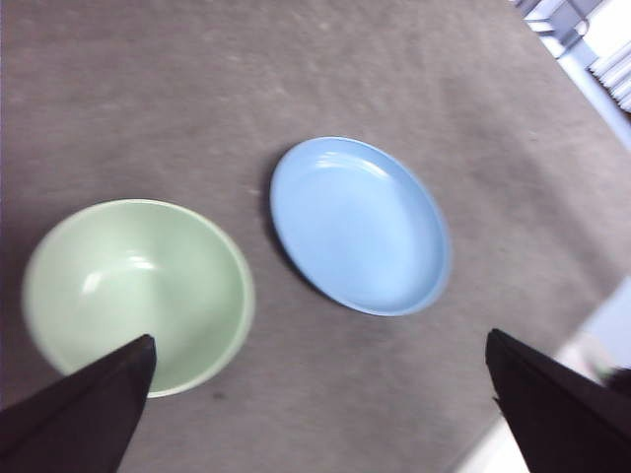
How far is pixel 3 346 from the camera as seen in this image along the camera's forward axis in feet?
0.979

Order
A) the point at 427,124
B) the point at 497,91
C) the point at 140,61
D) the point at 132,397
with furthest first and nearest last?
the point at 497,91 > the point at 427,124 > the point at 140,61 > the point at 132,397

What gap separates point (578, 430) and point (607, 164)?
0.867 m

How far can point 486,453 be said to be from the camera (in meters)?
0.418

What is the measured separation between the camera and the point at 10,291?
1.033 ft

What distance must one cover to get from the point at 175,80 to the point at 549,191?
543mm

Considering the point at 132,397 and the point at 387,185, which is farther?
the point at 387,185

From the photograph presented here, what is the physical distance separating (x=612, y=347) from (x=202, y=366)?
52.1cm

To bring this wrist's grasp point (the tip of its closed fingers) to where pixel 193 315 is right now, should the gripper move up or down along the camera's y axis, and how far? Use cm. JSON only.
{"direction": "down", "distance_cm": 3.1}

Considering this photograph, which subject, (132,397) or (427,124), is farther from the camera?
(427,124)

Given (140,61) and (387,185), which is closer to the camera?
(140,61)

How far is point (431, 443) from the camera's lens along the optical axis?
0.395 m

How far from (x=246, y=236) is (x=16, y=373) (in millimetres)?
198

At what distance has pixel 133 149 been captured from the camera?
40.3 centimetres

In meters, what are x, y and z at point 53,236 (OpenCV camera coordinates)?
(-0.171, -0.001, 0.286)

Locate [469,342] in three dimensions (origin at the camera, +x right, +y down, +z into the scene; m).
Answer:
(0.154, 0.111, 0.471)

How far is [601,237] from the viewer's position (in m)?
0.677

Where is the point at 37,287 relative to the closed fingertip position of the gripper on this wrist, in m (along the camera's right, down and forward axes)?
(-0.176, 0.001, 0.154)

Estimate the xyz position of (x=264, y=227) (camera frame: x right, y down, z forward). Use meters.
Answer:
(-0.055, -0.009, 0.424)

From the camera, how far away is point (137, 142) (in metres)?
0.408

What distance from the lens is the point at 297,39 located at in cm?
57.9

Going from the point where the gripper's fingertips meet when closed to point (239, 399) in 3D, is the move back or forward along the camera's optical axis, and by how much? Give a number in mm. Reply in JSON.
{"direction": "forward", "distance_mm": 221}

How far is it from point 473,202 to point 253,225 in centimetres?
31.2

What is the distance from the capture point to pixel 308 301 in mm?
408

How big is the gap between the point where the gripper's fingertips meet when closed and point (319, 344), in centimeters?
27.8

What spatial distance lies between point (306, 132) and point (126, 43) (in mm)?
202

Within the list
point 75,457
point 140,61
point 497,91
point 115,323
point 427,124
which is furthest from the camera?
point 497,91
